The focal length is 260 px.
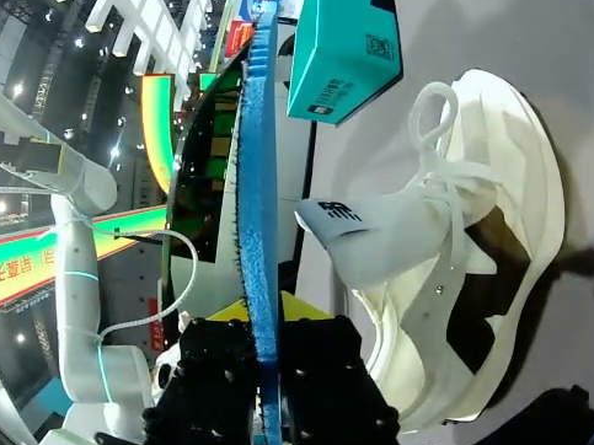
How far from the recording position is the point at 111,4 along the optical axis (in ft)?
10.276

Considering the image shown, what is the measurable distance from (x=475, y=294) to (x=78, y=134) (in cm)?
648.2

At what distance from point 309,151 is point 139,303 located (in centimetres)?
610.7

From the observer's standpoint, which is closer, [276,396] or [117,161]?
[276,396]

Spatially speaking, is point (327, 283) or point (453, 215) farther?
point (327, 283)

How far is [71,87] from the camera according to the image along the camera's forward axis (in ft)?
11.015

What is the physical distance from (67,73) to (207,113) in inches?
165.85

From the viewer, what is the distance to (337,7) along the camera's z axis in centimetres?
30.0

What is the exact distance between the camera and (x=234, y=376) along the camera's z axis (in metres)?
0.068

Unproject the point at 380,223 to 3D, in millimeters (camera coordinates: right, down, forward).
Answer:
(39, 1, 117)

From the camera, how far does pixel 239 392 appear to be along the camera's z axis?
2.48 inches

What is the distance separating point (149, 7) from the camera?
4.268 metres

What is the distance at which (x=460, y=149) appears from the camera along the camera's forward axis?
5.57 inches

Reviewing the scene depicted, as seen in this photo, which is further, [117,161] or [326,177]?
[117,161]

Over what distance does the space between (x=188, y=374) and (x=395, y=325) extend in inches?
6.46

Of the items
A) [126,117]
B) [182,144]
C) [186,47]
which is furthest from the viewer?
[186,47]

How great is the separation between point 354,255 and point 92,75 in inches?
264.42

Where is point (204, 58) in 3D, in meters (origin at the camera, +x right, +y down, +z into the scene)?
(-2.536, -4.666, 6.012)

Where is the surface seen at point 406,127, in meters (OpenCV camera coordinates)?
(0.160, -0.132, 0.333)

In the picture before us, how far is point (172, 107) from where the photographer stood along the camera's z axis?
5688 mm

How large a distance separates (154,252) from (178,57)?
5.523 metres

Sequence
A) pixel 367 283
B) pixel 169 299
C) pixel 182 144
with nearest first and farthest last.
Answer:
pixel 367 283 < pixel 182 144 < pixel 169 299

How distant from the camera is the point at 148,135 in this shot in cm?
557.6
